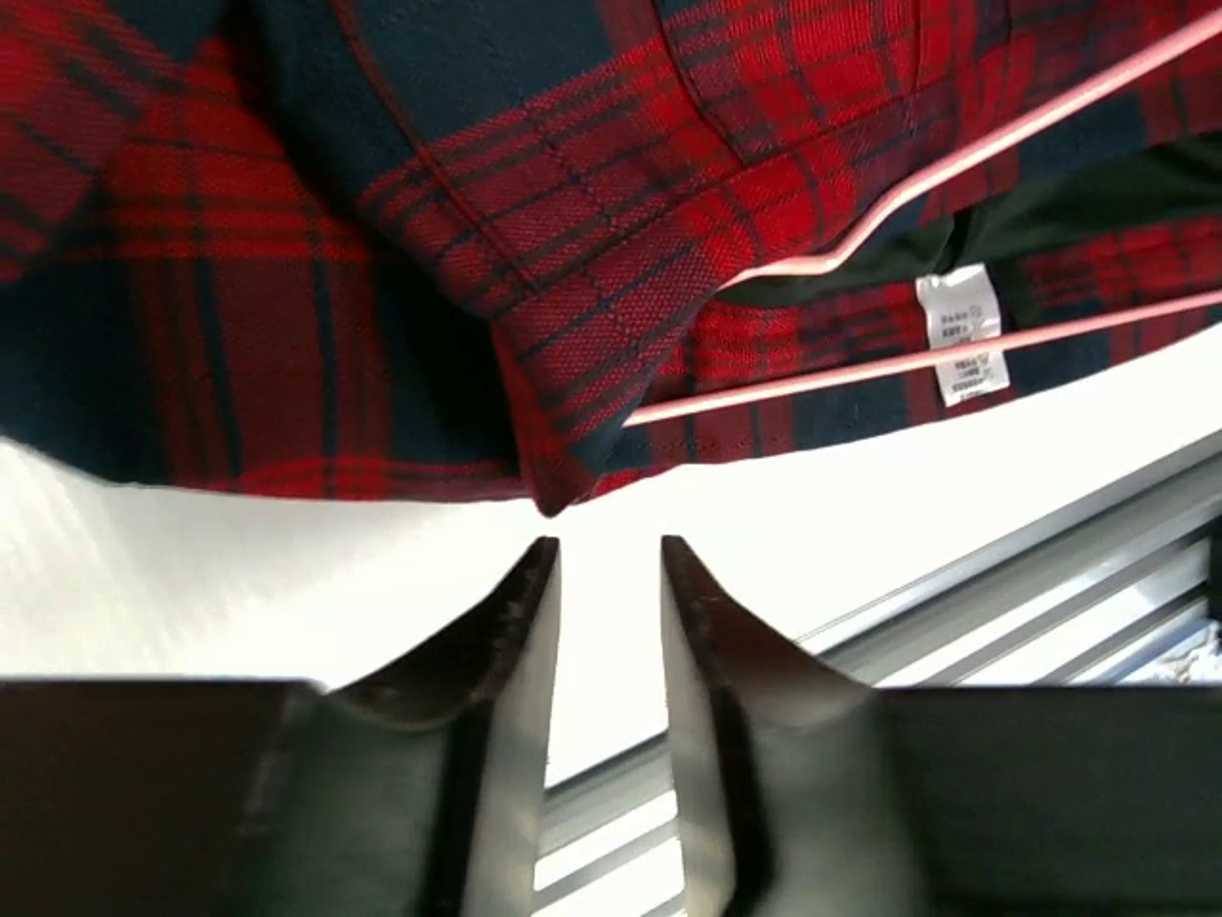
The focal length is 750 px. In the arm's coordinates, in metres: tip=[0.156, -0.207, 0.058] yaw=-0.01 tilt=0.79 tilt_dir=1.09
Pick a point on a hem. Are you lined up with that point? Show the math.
Hem: at (545, 488)
Where the gripper would land if lowered vertically: (525, 498)
Gap right in the image ≈ 0.000 m
Gap up in the image ≈ 0.006 m
Image right, in the arm's axes = (cos(yaw), sin(yaw)) = (cos(-0.01), sin(-0.01)) = (1.000, -0.010)
Image up, in the arm's axes = (-sin(yaw), cos(yaw)) = (0.010, 1.000)
Move = gap right · image right + gap up · image up = 0.000 · (1.000, -0.010) + 0.006 · (0.010, 1.000) = (0.000, 0.006) m
Target = tip + move = (0.156, -0.207) + (0.000, 0.006) = (0.156, -0.201) m
Length of the move = √(0.000² + 0.006²) = 0.006 m
Lined up (within 0.02 m)? 0.006 < 0.02, so yes
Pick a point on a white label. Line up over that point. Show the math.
White label: at (959, 335)
Where the gripper would land if lowered vertically: (525, 498)
Gap right in the image ≈ 0.146 m
Gap up in the image ≈ 0.037 m
Image right, in the arm's axes = (cos(yaw), sin(yaw)) = (cos(-0.01), sin(-0.01)) = (1.000, -0.010)
Image up, in the arm's axes = (-sin(yaw), cos(yaw)) = (0.010, 1.000)
Move = gap right · image right + gap up · image up = 0.146 · (1.000, -0.010) + 0.037 · (0.010, 1.000) = (0.146, 0.036) m
Target = tip + move = (0.156, -0.207) + (0.146, 0.036) = (0.302, -0.171) m
Length of the move = √(0.146² + 0.036²) = 0.150 m
Lined up before moving (within 0.02 m)? 0.150 ≥ 0.02, so no
